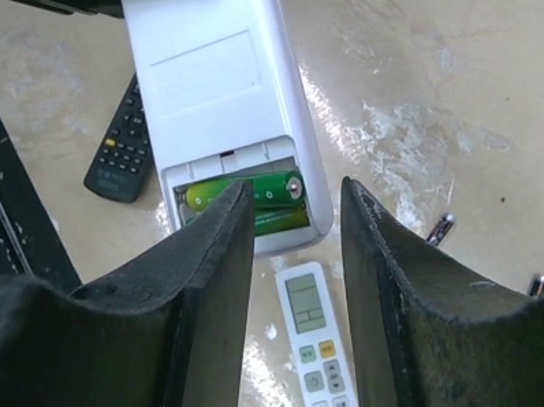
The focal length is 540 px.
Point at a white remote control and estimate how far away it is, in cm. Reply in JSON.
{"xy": [306, 303], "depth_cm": 37.7}
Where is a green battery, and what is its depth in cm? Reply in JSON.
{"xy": [276, 190], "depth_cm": 15.9}
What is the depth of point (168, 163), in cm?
17.3
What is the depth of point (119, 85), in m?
0.474
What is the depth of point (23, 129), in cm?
47.5
